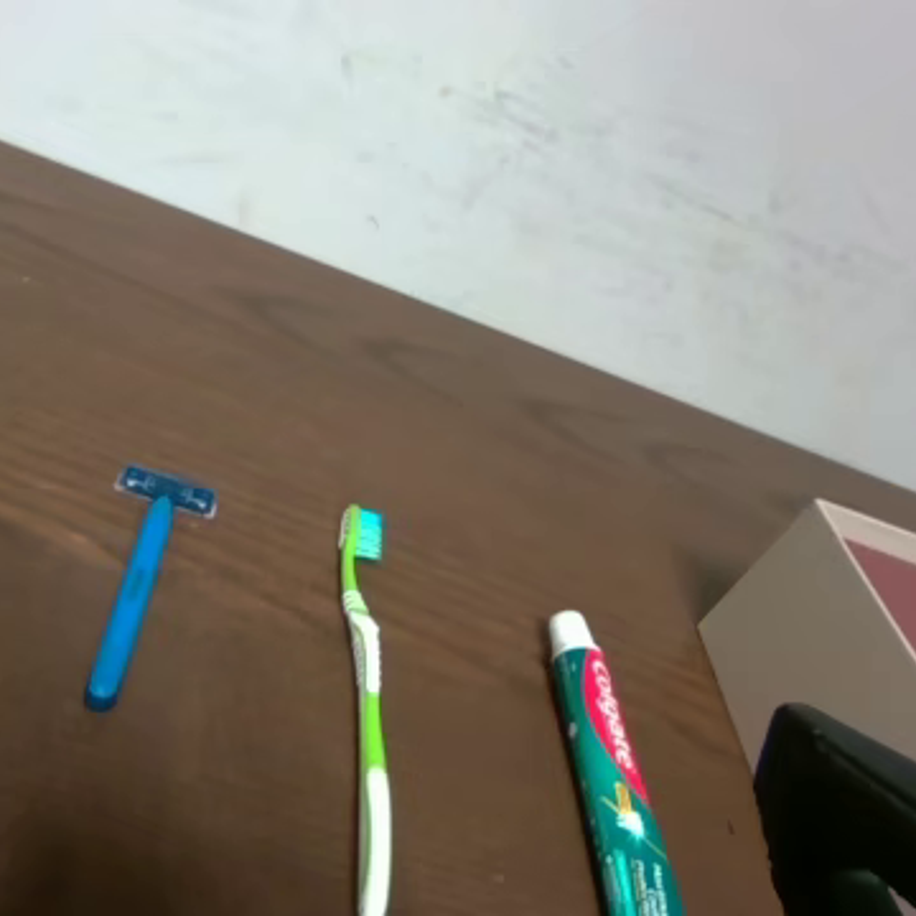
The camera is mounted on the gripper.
<question>Is a small leftward camera yaw a good way to centre the green toothpaste tube?
A. yes B. no</question>
<answer>B</answer>
<question>If each half of the frame held a separate inventory, which half's inventory, right or left, would contain the green toothpaste tube?
A. right B. left</question>
<answer>A</answer>
